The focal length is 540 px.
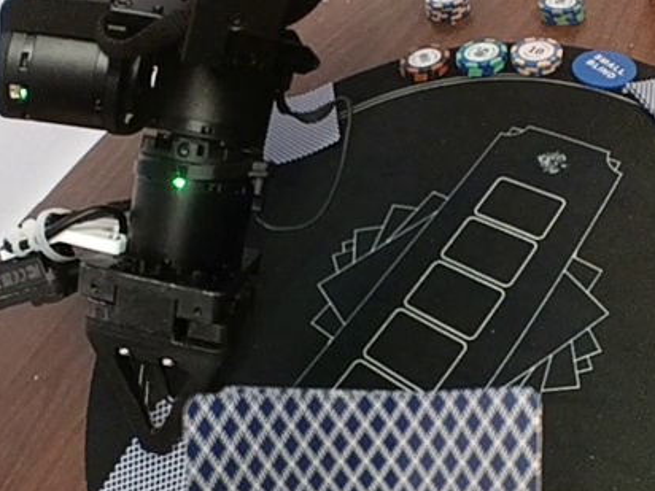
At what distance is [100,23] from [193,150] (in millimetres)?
64

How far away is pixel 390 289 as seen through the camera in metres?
0.29

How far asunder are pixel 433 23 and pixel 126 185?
1.052 feet

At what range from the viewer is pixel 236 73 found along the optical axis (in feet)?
0.67

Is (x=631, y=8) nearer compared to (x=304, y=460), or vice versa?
(x=304, y=460)

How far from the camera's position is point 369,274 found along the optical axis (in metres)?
0.30

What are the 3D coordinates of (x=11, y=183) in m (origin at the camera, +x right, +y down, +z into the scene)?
(-0.353, -0.076, 0.529)

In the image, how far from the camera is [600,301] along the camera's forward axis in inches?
9.51

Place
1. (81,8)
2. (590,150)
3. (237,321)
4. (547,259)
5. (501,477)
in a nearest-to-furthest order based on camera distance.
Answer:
(501,477) → (81,8) → (237,321) → (547,259) → (590,150)

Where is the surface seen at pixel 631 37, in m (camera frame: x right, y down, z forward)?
(0.242, -0.175, 0.365)

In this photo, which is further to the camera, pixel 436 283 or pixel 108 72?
pixel 436 283

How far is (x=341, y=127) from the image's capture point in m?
0.40

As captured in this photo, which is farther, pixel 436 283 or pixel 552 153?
pixel 552 153

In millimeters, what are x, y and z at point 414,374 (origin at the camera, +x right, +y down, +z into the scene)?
(43, 63, 256)

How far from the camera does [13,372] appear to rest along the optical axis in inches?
14.84

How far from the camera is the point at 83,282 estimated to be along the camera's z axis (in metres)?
0.21

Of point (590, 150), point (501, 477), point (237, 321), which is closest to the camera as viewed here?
point (501, 477)

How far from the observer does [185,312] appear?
0.21 meters

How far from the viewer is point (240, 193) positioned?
22.6 centimetres

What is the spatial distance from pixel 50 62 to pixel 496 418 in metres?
0.21

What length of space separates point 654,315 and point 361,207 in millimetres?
188

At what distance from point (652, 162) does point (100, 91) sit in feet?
0.97
